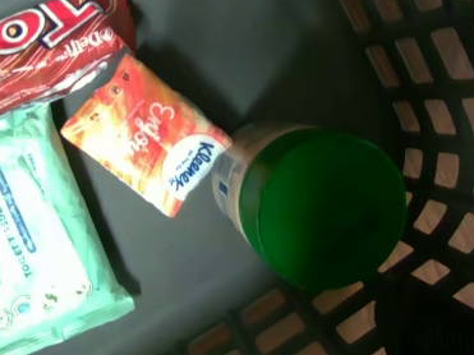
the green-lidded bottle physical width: 82 mm
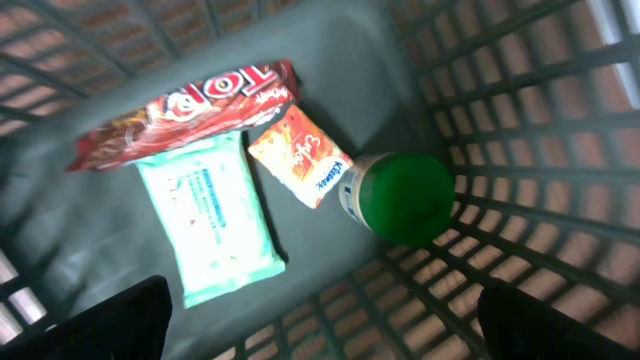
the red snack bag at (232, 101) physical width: 39 mm
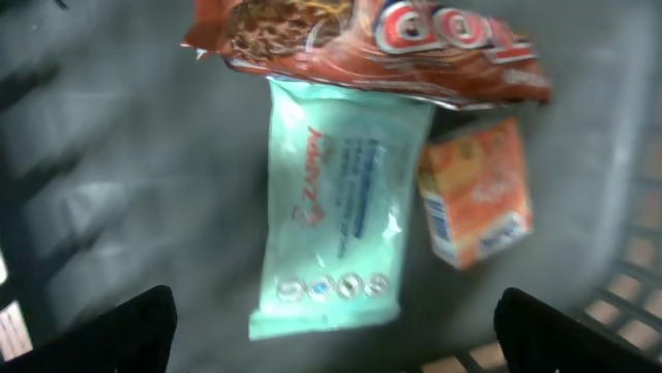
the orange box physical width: 56 mm
